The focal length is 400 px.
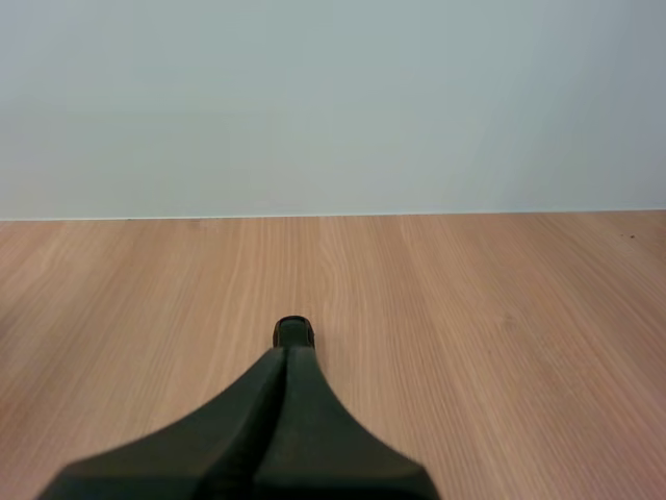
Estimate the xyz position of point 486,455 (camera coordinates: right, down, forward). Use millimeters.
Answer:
(84, 113, 223)

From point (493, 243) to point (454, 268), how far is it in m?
0.065

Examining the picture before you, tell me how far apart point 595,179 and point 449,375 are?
0.310m

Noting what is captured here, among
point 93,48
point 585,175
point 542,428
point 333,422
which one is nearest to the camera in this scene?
point 333,422

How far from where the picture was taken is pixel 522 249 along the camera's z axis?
390 mm

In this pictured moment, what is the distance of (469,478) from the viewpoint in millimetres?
213

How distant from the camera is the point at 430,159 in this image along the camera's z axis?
0.408m

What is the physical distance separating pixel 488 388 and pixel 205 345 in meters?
0.194

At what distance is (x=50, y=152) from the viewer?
38.1cm

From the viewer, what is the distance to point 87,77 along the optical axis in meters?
0.345

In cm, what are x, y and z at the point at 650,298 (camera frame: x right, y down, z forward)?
(26.4, 3.7, 33.4)

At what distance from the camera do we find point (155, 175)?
0.399 metres

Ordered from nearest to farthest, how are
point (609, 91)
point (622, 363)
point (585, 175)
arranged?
point (622, 363)
point (609, 91)
point (585, 175)

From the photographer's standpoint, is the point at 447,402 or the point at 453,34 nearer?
the point at 447,402

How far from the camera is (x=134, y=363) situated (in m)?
0.272

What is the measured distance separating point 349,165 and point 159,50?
194 mm

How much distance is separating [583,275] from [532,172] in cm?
12.4

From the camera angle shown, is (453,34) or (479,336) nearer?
(479,336)

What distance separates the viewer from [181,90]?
35.6 cm

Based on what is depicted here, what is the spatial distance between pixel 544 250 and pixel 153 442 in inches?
15.91

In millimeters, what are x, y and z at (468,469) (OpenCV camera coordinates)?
(72, 117, 217)

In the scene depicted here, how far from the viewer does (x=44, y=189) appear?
40.1 centimetres

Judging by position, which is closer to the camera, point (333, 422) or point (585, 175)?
point (333, 422)
